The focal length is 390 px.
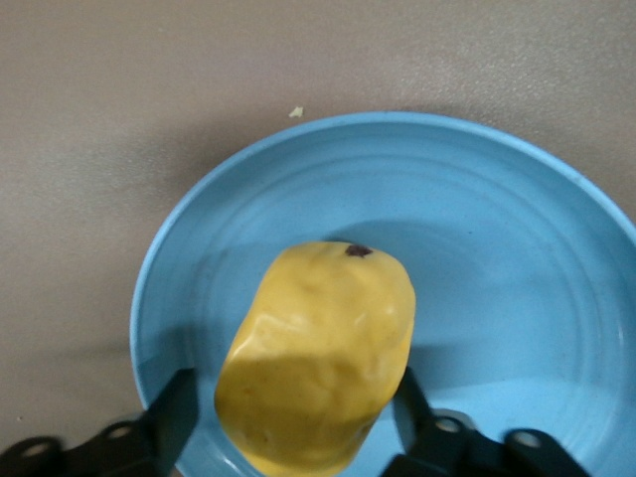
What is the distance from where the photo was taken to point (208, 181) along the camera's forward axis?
13.6 cm

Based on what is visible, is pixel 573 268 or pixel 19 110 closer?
pixel 573 268

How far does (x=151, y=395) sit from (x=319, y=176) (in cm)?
11.7

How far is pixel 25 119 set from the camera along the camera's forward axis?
0.161 meters

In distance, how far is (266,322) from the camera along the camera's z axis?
0.413ft

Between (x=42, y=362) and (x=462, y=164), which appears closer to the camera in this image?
(x=462, y=164)

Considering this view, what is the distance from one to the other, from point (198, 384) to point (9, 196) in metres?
0.122

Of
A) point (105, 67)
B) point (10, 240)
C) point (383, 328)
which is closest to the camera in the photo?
point (383, 328)

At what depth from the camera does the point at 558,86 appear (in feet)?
0.411

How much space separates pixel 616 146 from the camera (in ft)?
0.418

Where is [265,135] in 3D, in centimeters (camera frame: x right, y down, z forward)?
(-2.1, -4.0, 14.6)

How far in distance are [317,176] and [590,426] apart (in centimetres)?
14.2

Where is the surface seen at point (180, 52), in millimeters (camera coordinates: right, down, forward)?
(-52, -70, 143)

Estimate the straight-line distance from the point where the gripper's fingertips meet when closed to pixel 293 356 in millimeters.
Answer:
46

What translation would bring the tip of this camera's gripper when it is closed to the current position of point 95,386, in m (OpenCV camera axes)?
(-0.106, 0.016, 0.034)

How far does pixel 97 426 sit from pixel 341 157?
0.640 feet

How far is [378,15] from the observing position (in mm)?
128

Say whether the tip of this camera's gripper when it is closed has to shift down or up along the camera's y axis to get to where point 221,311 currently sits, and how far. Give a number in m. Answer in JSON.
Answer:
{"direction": "up", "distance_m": 0.030}

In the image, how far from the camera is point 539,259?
0.137m

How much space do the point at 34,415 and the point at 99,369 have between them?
0.061 metres

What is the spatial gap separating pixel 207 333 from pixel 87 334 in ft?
0.233

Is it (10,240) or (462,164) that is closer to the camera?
(462,164)

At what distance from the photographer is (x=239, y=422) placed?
133 mm

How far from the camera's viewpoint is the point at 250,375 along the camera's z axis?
12.8 centimetres

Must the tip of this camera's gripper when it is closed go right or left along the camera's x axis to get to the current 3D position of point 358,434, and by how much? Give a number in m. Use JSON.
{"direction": "right", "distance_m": 0.023}

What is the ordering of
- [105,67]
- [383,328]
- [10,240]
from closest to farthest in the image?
[383,328] → [105,67] → [10,240]

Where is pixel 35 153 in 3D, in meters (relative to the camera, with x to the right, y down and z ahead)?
(-0.124, -0.038, 0.165)
